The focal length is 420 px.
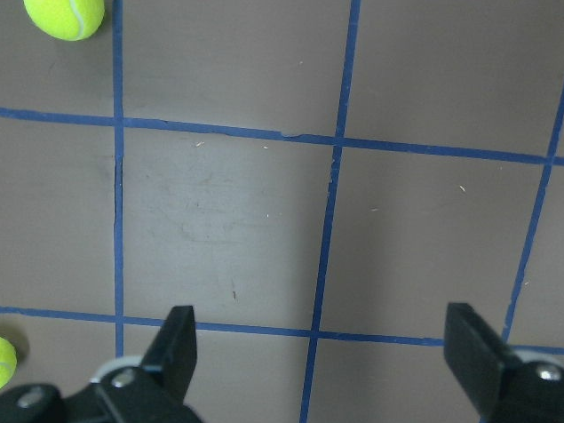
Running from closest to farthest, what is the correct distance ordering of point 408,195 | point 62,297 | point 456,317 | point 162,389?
point 162,389, point 456,317, point 408,195, point 62,297

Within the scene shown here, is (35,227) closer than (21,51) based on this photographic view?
No

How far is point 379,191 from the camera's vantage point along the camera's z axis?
46.6 cm

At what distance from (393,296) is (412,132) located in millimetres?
195

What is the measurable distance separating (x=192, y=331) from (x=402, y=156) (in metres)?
0.37

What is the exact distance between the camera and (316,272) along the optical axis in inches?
19.32

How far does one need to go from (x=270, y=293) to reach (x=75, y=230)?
23.5 centimetres

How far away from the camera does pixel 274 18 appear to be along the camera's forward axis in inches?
16.53

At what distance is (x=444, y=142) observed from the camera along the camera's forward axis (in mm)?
452

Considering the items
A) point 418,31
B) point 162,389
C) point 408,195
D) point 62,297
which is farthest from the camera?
point 62,297

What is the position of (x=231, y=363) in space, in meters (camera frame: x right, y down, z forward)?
(-0.063, 0.191, 0.522)

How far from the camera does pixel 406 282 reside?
0.49 metres

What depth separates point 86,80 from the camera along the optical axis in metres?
0.43

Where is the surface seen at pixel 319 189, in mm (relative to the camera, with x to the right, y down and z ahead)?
(42, -24, 465)

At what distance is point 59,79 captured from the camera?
435 mm

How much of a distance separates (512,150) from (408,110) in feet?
0.42

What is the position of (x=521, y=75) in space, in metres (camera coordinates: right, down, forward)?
(0.254, -0.144, 0.434)

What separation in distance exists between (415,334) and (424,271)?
0.09 metres

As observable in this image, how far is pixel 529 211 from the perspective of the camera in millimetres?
472

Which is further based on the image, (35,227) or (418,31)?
(35,227)

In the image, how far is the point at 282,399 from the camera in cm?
53.5

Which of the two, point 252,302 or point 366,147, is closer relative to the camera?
point 366,147

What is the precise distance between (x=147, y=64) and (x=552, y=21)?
0.42 meters
